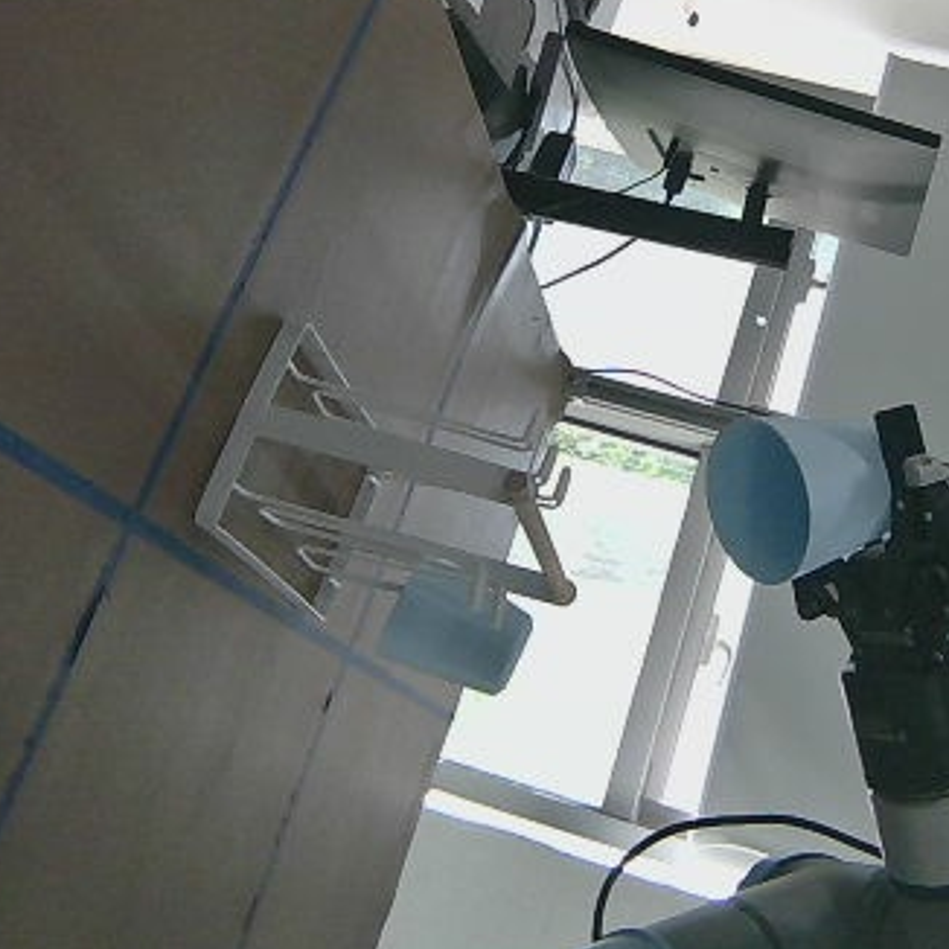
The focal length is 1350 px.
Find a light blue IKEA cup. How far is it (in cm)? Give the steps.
Pixel: (801, 490)
Edge pixels: (712, 513), (890, 469)
Apparent size = sqrt((890 - 712)^2 + (513 - 469)^2) = 183 px
Physical size: about 9.2 cm
Distance = focal length * physical size / apparent size = 1350 * 9.2 / 183 = 67.9 cm
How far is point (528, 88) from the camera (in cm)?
135.1
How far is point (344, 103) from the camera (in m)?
0.81
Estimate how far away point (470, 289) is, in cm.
113.5
